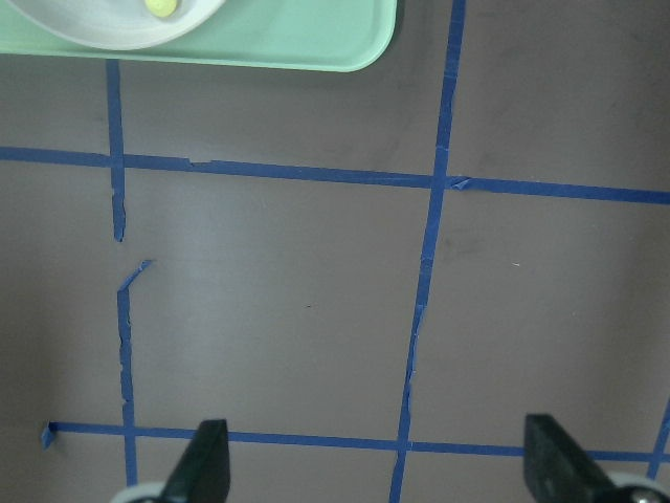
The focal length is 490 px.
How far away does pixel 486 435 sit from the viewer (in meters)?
0.41

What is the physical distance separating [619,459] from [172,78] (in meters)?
0.48

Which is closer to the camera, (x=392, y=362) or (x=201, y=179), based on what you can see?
(x=201, y=179)

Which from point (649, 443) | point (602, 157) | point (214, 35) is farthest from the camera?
point (649, 443)

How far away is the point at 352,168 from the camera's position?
0.37 m

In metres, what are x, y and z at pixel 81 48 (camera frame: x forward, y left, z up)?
(0.348, 0.183, 0.147)

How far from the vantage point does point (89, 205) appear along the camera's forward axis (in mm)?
375

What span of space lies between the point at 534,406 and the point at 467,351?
0.251ft

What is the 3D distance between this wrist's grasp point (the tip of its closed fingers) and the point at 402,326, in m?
0.24

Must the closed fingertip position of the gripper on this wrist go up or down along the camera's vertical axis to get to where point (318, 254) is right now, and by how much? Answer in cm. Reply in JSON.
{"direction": "up", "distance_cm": 5.7}

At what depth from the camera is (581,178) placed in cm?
37.4

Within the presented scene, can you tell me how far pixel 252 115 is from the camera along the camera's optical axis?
36.2 centimetres

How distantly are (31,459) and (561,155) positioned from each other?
19.80 inches

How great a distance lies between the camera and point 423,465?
41.8 cm

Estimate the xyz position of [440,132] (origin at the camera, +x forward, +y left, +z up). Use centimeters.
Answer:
(36.6, -7.8, 9.1)

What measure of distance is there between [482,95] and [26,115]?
13.36 inches

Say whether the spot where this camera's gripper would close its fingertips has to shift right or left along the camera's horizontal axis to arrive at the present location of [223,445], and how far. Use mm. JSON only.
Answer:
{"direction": "left", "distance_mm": 45}

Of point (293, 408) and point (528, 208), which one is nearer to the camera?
point (528, 208)

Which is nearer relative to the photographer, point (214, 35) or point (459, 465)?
point (214, 35)

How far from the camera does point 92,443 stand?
41.2 centimetres

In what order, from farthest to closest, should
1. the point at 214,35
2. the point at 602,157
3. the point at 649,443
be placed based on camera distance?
the point at 649,443 > the point at 602,157 > the point at 214,35

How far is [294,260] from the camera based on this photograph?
15.12 inches

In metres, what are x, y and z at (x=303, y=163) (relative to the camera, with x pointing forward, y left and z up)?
(0.369, 0.025, 0.068)

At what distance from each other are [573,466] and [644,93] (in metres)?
0.35

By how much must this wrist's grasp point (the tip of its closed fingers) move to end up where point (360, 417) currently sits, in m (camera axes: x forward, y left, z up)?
(0.249, -0.008, -0.080)

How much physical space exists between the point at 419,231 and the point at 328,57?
14.6 centimetres

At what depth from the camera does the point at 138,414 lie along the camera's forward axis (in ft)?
1.34
